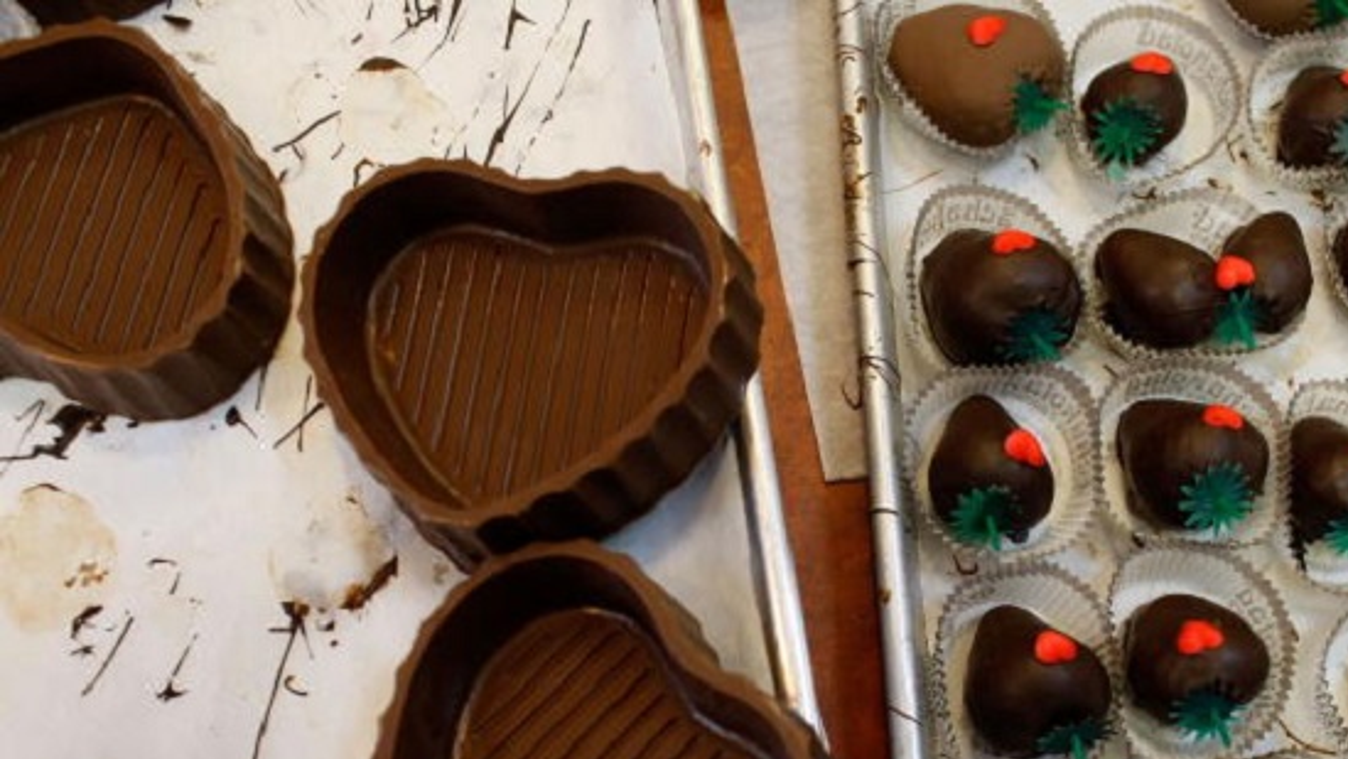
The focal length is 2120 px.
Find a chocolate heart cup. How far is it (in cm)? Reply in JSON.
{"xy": [529, 347], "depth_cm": 64.6}
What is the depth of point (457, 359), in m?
0.649
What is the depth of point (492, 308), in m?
0.652
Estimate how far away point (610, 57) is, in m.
0.706
